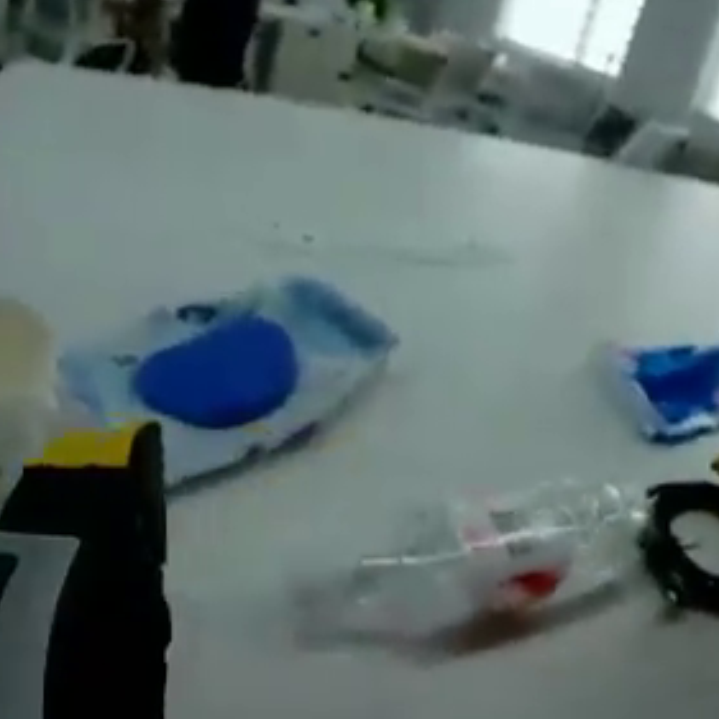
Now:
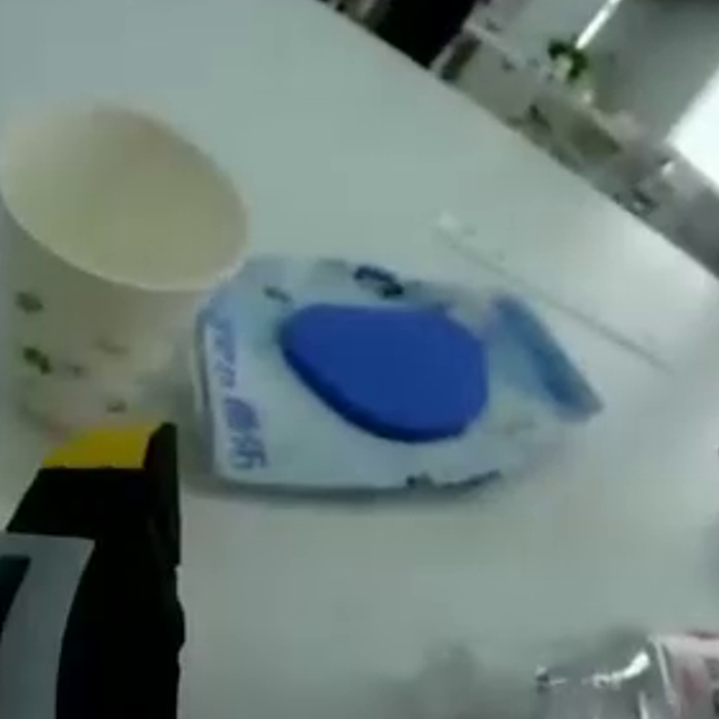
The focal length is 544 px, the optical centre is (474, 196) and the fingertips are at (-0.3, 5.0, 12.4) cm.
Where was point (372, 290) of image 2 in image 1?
[194, 322]
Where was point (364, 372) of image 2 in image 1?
[200, 387]
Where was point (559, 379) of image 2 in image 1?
[358, 329]
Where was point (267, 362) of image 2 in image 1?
[132, 410]
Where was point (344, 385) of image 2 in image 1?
[187, 403]
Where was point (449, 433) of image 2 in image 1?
[274, 405]
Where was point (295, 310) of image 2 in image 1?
[141, 364]
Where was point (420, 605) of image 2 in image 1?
[283, 534]
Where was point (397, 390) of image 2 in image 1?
[227, 389]
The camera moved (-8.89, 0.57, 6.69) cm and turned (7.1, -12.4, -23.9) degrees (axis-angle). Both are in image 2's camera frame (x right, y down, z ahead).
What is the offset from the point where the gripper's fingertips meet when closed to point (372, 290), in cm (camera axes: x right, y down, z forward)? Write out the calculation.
Match in image 1: (194, 322)
Lens distortion: too large to triangulate
Depth ~ 27.4 cm
Right of the camera ~ -5.3 cm
Down from the camera ~ 4.8 cm
From the fingertips = (right, down, depth) - fingertips = (-5.3, 4.8, 27.4) - (-0.3, 5.0, 12.4) = (-5.0, -0.2, 15.0) cm
Would the fingertips close on that exact spot? no
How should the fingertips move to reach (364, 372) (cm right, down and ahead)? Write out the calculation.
Match in image 1: (200, 387)
Lens distortion: too large to triangulate
Depth ~ 21.7 cm
Right of the camera ~ -4.6 cm
Down from the camera ~ 7.4 cm
From the fingertips = (right, down, depth) - fingertips = (-4.6, 7.4, 21.7) - (-0.3, 5.0, 12.4) = (-4.3, 2.4, 9.3) cm
Would the fingertips close on that exact spot? no
